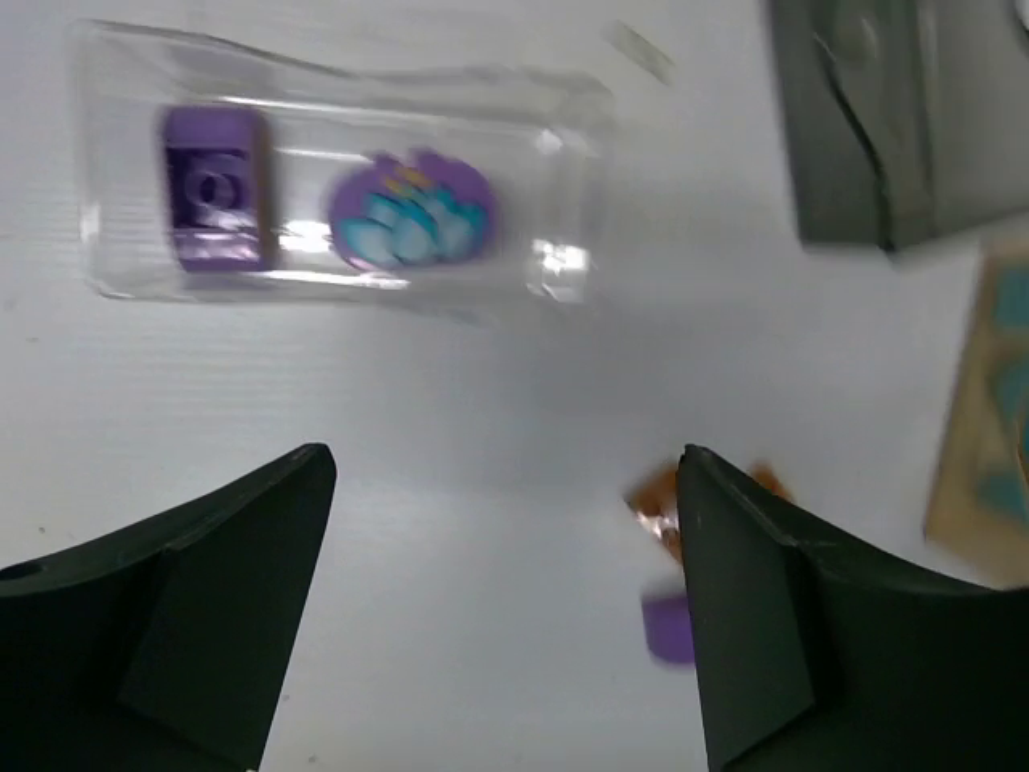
* **longest side of the small purple brick at [216, 145]:** 2.3 in
